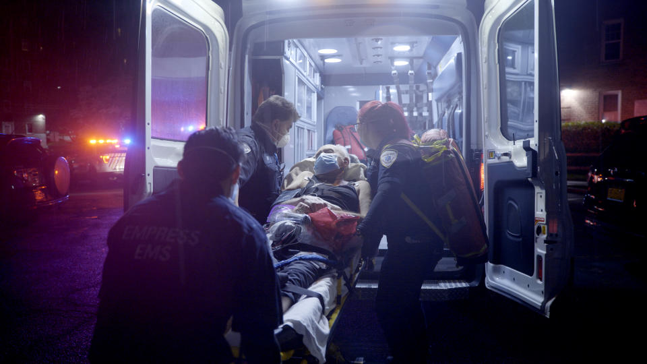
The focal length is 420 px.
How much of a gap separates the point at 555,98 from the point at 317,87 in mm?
6948

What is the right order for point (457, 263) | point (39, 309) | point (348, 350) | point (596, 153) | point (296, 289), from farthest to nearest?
1. point (596, 153)
2. point (39, 309)
3. point (348, 350)
4. point (457, 263)
5. point (296, 289)

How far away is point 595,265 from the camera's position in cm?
589

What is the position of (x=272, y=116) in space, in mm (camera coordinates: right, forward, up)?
(-423, 3529, 546)

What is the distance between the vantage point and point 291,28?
4125 millimetres

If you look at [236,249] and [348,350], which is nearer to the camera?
[236,249]

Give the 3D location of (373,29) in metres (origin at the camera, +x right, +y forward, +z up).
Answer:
(0.49, 4.14, 1.49)

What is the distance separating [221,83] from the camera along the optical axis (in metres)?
3.76

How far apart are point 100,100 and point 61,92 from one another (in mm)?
12168

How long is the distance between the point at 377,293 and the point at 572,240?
49.0 inches

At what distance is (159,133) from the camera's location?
2.98 m

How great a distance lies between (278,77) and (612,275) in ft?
16.3

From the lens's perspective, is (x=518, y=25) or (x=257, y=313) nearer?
(x=257, y=313)

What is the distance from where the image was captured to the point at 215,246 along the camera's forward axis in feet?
4.53

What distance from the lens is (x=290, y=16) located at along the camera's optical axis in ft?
12.5

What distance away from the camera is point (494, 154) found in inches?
130

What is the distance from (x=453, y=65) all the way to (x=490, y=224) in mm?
3155

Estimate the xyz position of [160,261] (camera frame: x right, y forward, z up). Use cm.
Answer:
(-52, 136, -25)

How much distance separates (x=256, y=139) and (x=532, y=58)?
90.8 inches

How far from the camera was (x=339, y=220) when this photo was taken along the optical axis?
10.2ft

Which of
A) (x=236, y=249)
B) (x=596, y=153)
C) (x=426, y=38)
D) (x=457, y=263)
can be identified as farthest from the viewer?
(x=596, y=153)

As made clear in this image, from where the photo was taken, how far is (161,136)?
2.99 m

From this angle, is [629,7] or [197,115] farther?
[629,7]
